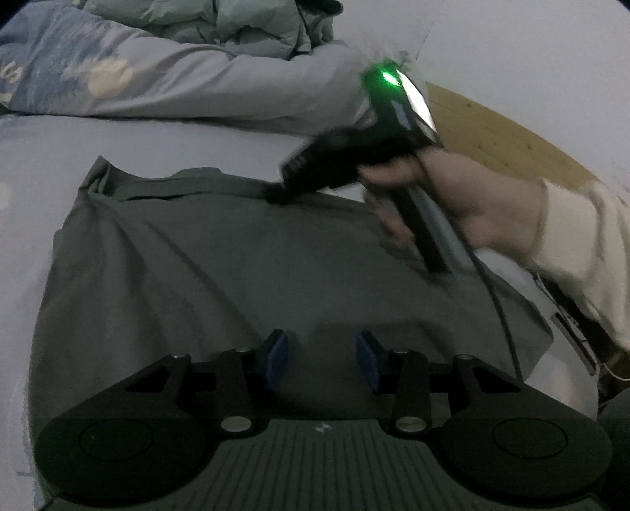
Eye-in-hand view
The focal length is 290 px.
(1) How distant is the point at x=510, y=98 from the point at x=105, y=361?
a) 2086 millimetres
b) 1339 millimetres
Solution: b
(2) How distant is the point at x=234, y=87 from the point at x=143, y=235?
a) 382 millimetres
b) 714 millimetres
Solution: a
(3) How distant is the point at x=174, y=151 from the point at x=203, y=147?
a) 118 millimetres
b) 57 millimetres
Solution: b
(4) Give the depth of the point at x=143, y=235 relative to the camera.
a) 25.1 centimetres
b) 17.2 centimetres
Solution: b
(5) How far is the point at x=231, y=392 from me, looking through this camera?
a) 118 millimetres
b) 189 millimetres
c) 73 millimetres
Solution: c
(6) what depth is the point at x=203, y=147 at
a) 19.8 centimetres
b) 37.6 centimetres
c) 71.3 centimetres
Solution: b
